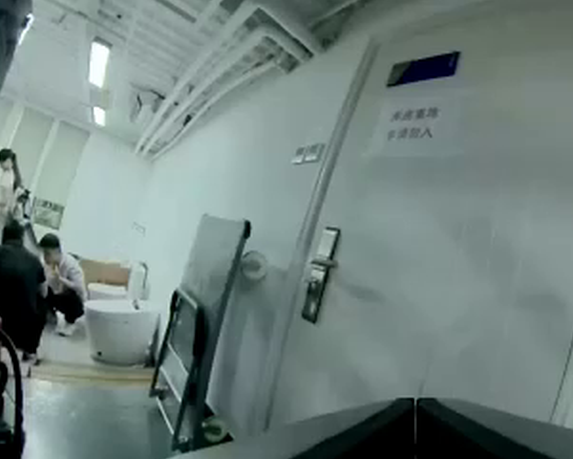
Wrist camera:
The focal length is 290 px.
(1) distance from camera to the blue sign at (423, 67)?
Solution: 0.903 m
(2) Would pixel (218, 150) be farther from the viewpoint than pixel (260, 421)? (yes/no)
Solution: Yes
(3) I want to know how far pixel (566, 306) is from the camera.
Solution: 0.376 m
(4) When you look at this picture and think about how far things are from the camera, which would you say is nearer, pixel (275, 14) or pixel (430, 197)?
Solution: Pixel (430, 197)
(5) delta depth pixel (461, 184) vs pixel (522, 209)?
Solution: 0.149 m
